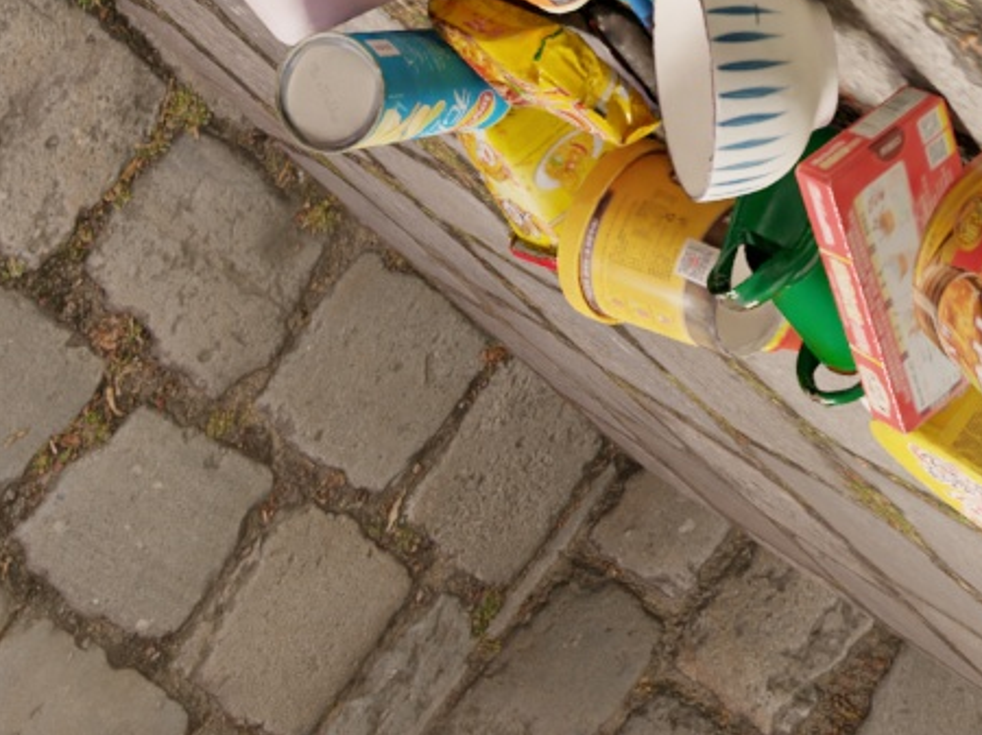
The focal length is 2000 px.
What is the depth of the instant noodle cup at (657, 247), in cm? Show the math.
Edges: (577, 311), (776, 312)
Actual size across the line of sight ≈ 12.2 cm
Size in pixels = √((776 − 577)² + (312 − 311)²) = 199 px
Distance = focal length × actual size / size in pixels = 2000 × 12.2 / 199 = 122.6 cm
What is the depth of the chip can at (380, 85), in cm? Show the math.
Edges: (281, 116), (489, 83)
Actual size across the line of sight ≈ 12.8 cm
Size in pixels = √((489 − 281)² + (116 − 83)²) = 211 px
Distance = focal length × actual size / size in pixels = 2000 × 12.8 / 211 = 121.3 cm
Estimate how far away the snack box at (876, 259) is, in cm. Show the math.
Edges: (862, 117), (949, 405)
Actual size across the line of sight ≈ 13.9 cm
Size in pixels = √((949 − 862)² + (405 − 117)²) = 301 px
Distance = focal length × actual size / size in pixels = 2000 × 13.9 / 301 = 92.4 cm
